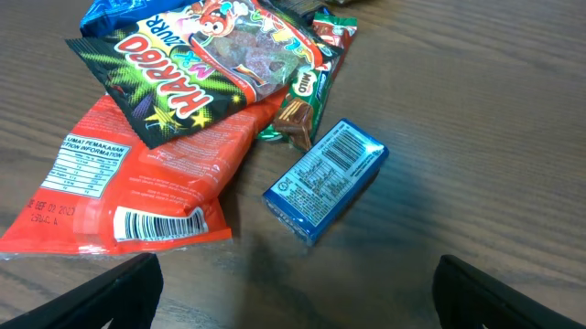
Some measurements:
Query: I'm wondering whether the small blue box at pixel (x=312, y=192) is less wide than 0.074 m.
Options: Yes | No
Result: Yes
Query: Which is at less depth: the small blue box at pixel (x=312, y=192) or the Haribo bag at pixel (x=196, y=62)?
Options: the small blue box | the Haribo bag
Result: the small blue box
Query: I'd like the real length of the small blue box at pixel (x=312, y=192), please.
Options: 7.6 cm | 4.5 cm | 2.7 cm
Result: 7.6 cm
